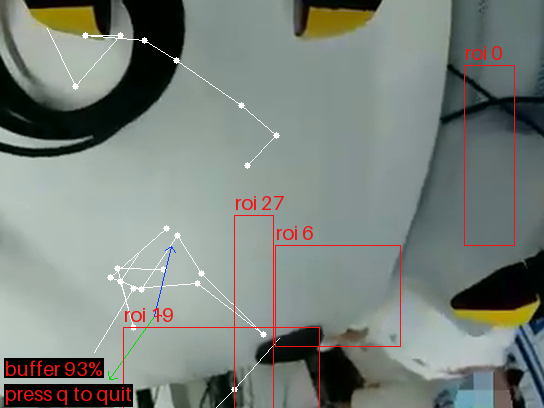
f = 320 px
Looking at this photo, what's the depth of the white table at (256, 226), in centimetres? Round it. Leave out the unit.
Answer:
23
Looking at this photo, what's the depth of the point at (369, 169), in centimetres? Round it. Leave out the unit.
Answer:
23
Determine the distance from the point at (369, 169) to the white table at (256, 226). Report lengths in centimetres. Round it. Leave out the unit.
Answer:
10
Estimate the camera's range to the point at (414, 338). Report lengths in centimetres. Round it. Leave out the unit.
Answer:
70
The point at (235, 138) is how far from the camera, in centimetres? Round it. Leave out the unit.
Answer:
17
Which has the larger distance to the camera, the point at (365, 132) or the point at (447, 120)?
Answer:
point at (447, 120)
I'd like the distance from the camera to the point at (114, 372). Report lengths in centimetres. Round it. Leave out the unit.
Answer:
37
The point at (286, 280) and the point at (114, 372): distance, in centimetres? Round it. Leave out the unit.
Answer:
30
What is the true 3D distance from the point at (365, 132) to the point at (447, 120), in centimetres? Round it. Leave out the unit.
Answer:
10
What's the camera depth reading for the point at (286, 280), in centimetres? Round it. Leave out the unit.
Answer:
30
